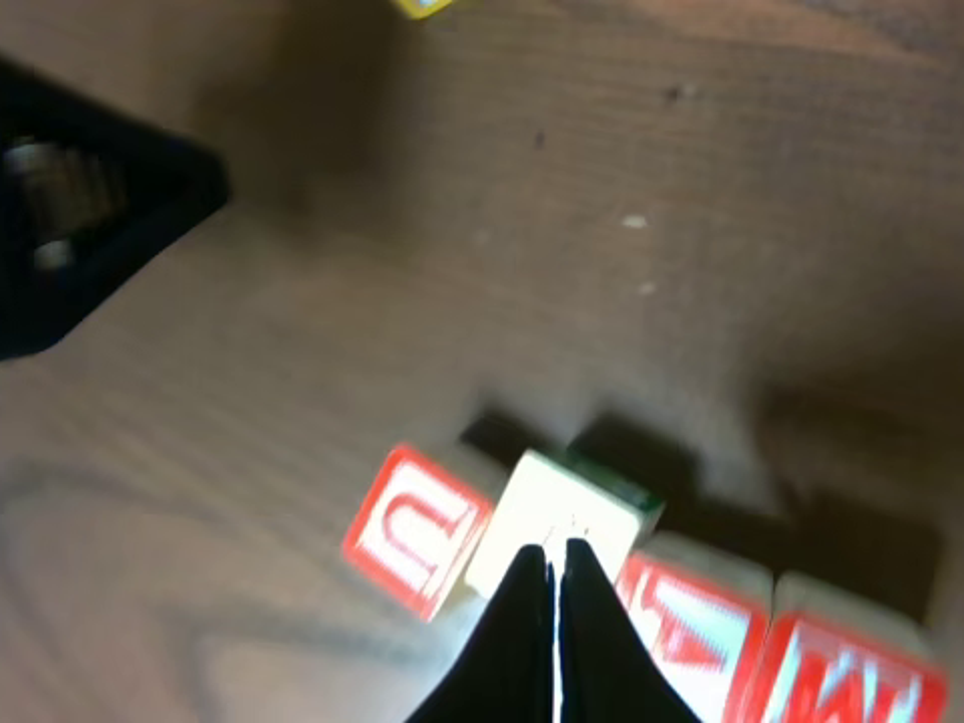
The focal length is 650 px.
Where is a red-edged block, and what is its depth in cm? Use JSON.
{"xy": [420, 521], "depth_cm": 15.1}
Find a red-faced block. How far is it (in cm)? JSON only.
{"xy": [701, 625], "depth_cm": 12.7}
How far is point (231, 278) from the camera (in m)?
0.218
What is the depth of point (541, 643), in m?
0.067
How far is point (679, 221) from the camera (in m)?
0.167
